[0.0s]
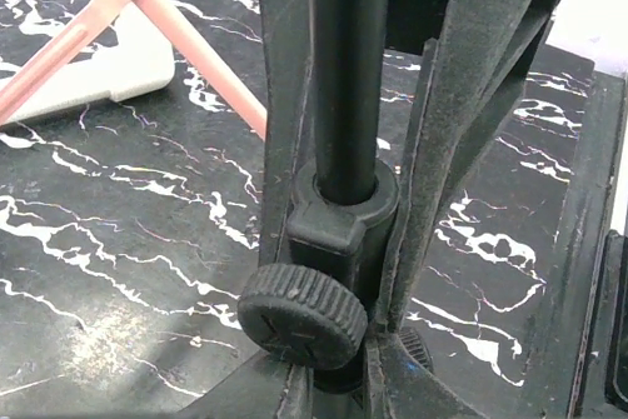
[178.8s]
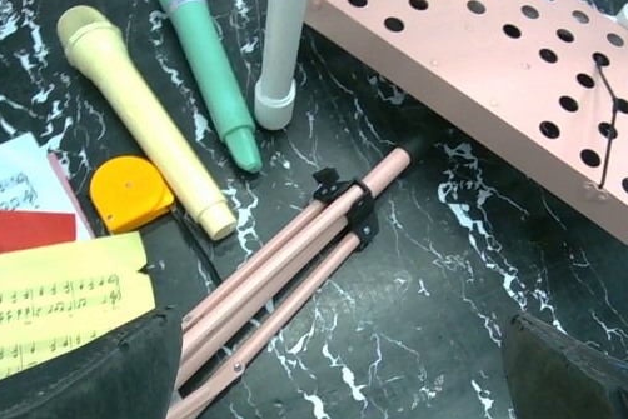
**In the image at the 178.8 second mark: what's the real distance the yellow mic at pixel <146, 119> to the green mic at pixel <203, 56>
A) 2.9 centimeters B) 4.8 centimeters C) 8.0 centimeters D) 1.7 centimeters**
C) 8.0 centimeters

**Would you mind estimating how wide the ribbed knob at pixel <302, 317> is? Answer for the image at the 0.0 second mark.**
2.1 centimeters

